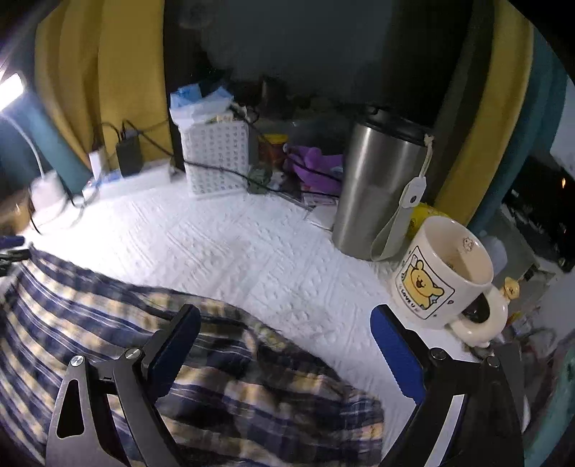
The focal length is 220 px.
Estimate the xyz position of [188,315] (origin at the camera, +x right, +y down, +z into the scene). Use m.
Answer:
(-0.046, 0.033, 0.094)

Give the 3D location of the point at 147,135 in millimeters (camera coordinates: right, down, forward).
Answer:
(-245, -196, 300)

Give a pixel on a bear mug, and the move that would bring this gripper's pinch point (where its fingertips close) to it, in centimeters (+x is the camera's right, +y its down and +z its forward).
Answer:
[442, 273], offset (12.9, -1.4, 2.1)

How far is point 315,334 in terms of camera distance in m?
0.185

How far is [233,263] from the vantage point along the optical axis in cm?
23.5

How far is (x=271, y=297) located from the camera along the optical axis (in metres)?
0.209

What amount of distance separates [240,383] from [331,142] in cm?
41.6

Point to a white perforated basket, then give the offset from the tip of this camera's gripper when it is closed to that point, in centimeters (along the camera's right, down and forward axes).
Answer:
[216, 158], offset (-9.8, -15.8, 15.1)

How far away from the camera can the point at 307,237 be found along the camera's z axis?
0.272 m

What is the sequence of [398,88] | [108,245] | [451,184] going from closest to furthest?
[108,245], [398,88], [451,184]

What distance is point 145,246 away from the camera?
23.8cm

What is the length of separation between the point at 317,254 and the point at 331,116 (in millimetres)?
296

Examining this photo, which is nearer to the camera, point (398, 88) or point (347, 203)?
point (347, 203)

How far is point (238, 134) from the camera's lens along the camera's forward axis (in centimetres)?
26.8

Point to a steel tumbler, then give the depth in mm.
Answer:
(377,187), 185 mm

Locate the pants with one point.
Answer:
(90,305)

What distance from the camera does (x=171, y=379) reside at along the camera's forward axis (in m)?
0.070

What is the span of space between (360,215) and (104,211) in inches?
15.31

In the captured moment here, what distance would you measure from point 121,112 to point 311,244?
391 mm

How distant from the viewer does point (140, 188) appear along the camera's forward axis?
0.324m

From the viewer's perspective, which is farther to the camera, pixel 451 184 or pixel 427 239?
pixel 451 184
